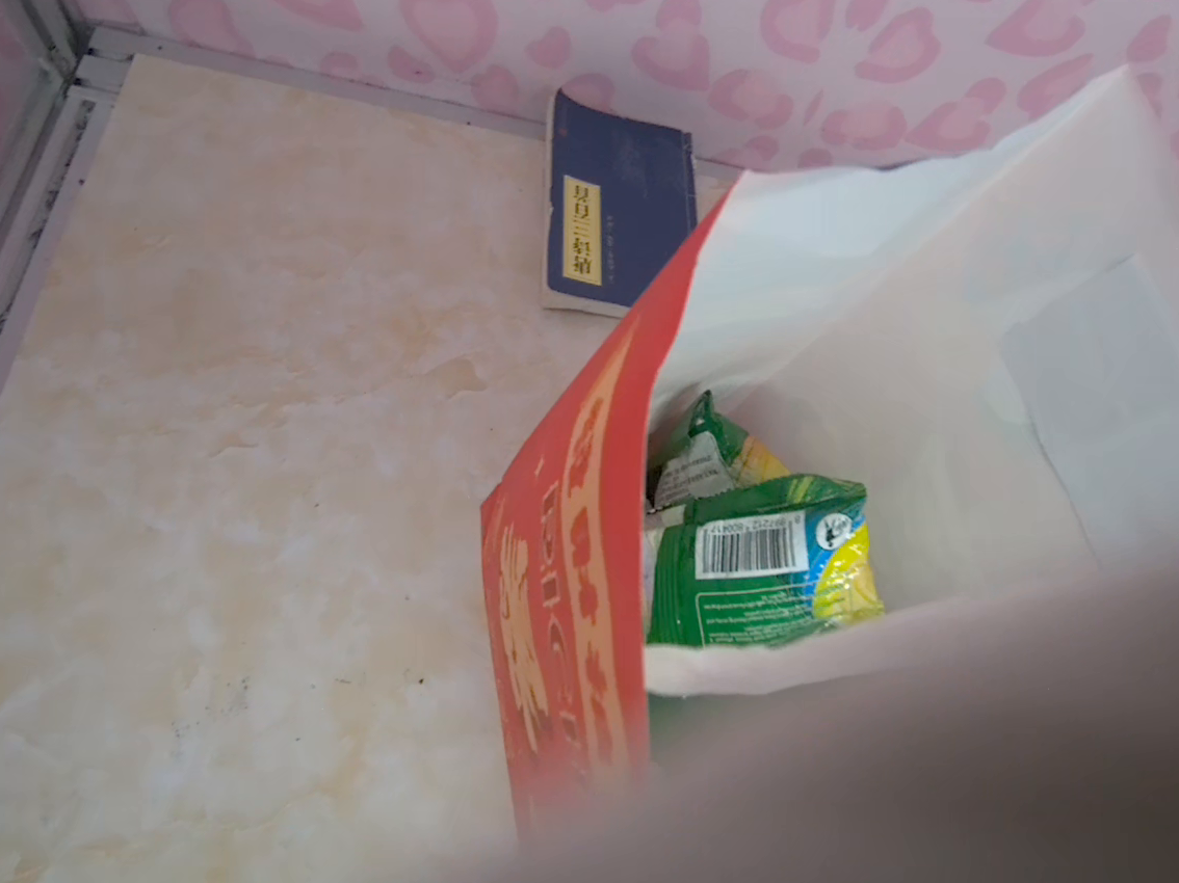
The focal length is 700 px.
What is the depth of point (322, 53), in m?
0.57
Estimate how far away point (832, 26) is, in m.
0.54
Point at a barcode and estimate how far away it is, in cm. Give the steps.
Location: (743, 547)
Edges: (696, 553), (805, 541)
Span in pixels = sqrt((805 - 696)^2 + (553 - 541)^2) = 110 px
True span: about 3.4 cm
Distance from the camera = focal length * true span / span in pixels = 700 * 3.4 / 110 = 21.6 cm
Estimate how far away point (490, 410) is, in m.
0.49
